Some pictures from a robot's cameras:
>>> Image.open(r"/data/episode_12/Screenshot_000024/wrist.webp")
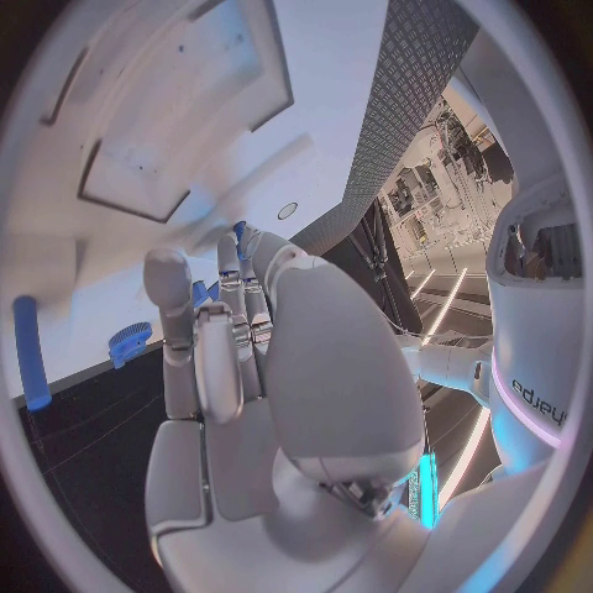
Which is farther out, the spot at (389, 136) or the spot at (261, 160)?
The spot at (389, 136).

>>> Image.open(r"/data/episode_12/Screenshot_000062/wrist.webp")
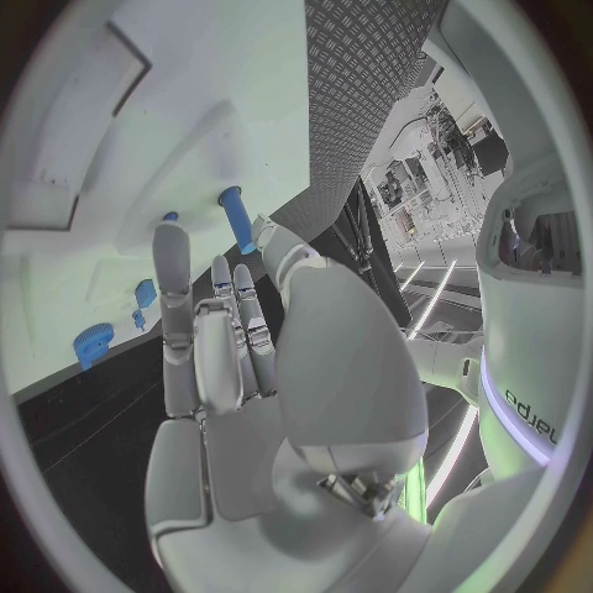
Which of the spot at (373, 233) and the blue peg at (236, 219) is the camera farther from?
The spot at (373, 233).

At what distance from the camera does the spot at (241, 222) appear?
0.117 meters.

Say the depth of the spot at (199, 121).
0.059 meters.

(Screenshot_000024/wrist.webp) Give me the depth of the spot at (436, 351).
0.348 meters.

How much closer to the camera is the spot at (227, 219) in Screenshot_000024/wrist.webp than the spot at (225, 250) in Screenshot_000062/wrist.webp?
0.115 meters.

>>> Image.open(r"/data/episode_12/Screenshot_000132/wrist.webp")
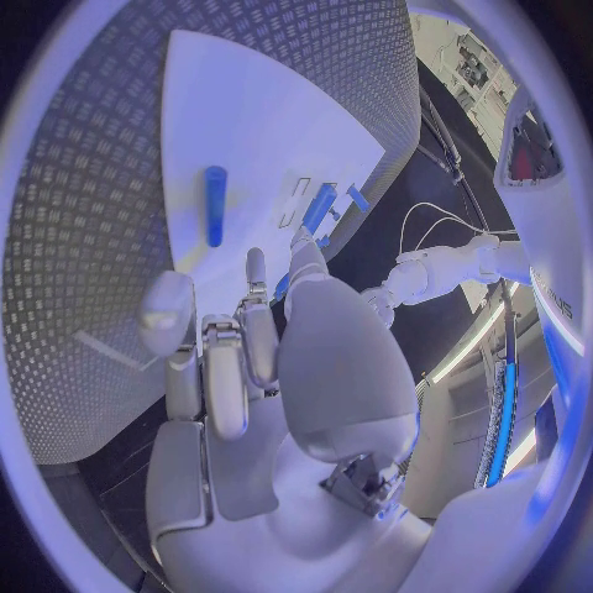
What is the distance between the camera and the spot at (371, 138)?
0.193 meters.

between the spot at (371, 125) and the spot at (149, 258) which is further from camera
The spot at (371, 125).

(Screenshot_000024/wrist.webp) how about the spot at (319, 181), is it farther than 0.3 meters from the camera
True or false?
False.

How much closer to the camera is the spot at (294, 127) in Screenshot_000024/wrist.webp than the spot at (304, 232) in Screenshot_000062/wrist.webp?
0.364 meters.

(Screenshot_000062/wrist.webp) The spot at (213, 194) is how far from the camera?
0.111 meters.

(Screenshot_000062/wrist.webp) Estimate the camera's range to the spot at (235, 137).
0.083 meters.

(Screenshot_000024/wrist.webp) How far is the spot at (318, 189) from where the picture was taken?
0.160 meters.

